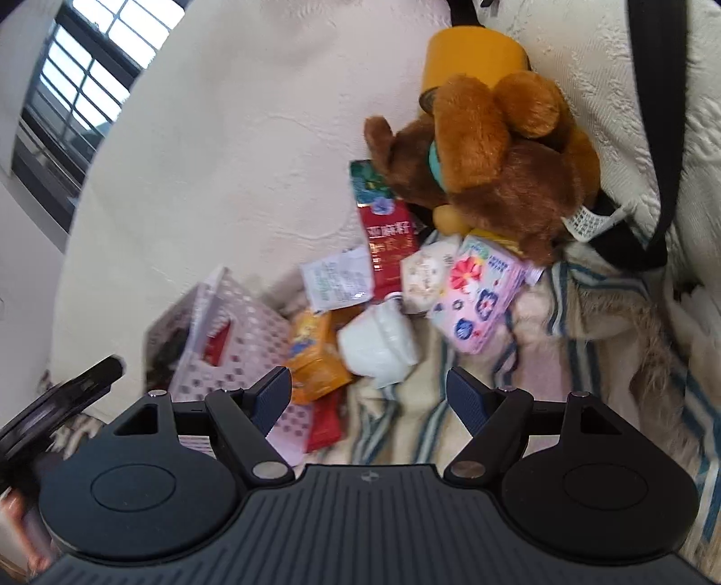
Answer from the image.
- Check whether the camera can see a red packet.
- Yes.
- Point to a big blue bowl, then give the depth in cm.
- This image doesn't seem to have a big blue bowl in it.
